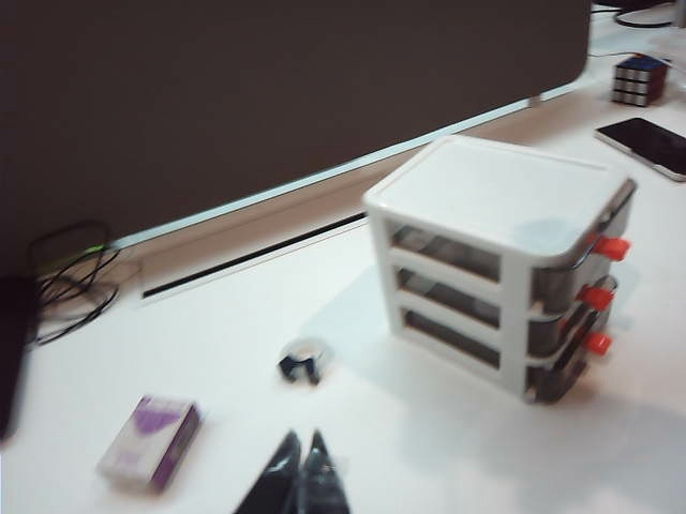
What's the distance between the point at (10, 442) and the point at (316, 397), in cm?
around 30.1 centimetres
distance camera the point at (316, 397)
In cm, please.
around 44.5 centimetres
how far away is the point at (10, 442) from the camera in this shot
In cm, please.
around 46.7 centimetres
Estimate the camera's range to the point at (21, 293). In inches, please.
around 25.0 inches
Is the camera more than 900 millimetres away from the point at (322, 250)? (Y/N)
N
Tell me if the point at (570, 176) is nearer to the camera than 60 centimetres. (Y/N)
Y
